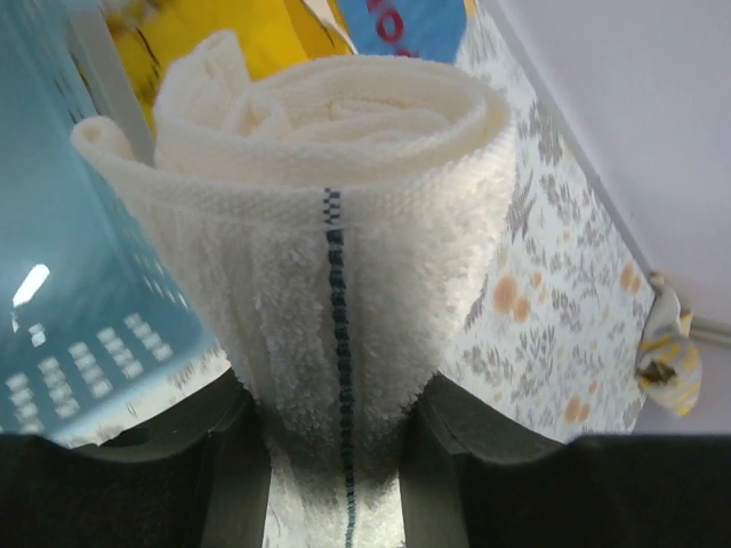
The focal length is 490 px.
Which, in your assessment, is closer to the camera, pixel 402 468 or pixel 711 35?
pixel 402 468

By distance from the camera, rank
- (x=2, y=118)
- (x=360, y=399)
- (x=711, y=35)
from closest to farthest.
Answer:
(x=360, y=399), (x=2, y=118), (x=711, y=35)

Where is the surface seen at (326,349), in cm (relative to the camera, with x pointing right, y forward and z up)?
(-0.7, 8.0, -1.2)

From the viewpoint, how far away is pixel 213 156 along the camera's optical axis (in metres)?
0.076

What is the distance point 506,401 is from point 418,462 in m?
0.514

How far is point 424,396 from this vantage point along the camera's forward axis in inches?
3.72

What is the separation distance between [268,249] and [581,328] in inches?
25.88

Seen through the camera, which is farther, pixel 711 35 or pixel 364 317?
pixel 711 35

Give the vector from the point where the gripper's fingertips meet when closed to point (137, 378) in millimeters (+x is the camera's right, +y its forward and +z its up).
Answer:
(-93, 65, -26)

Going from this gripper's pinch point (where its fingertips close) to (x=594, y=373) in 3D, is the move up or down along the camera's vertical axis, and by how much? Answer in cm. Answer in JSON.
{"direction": "down", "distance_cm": 12.0}

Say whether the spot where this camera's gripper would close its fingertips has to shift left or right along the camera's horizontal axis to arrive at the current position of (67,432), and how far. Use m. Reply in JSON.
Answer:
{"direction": "left", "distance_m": 0.114}

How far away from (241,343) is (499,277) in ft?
1.495

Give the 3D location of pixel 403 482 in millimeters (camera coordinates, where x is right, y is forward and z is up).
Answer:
(8, 106, -45)

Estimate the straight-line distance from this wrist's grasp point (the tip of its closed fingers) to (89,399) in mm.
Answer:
130

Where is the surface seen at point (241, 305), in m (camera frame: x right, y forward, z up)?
(-0.019, 0.076, -0.005)

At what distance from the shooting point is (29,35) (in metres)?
0.208

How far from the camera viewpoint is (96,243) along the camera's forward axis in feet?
0.831

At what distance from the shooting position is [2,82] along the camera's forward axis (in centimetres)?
21.4

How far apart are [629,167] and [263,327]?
60.6 centimetres

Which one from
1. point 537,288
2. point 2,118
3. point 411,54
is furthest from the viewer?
point 537,288

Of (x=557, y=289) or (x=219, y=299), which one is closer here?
(x=219, y=299)

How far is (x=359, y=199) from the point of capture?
0.215 feet

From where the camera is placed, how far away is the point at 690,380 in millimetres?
755

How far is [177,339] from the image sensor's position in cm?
22.8

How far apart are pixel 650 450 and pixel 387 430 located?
0.066 metres

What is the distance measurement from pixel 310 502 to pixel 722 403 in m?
0.958

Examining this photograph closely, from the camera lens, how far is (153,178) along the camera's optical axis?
0.071m
